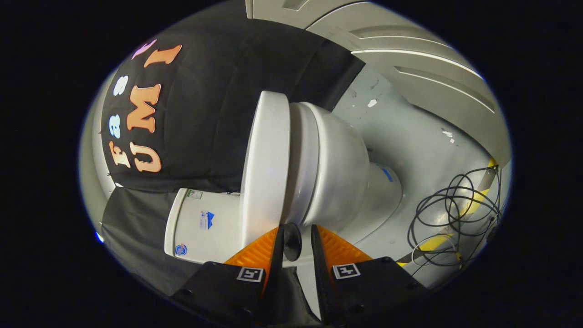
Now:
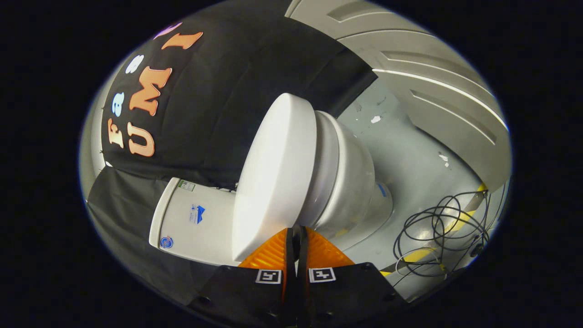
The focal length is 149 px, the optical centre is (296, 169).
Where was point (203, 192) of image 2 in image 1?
[211, 198]
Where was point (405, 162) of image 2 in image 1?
[409, 144]
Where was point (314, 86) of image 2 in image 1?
[304, 79]
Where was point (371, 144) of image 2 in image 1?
[372, 129]
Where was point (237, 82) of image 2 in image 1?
[227, 87]
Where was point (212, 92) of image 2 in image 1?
[205, 101]
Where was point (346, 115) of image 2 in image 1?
[343, 103]
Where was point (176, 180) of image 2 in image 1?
[184, 190]
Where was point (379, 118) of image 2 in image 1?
[375, 101]
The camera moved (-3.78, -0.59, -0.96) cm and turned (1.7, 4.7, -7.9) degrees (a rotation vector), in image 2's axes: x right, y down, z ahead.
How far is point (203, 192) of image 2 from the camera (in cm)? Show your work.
Match in image 1: (211, 198)
Lens distortion: too large to triangulate
Estimated depth ≈ 53.9 cm
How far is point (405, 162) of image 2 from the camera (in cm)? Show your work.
Match in image 1: (409, 144)
Lens distortion: too large to triangulate
Estimated depth ≈ 46.9 cm
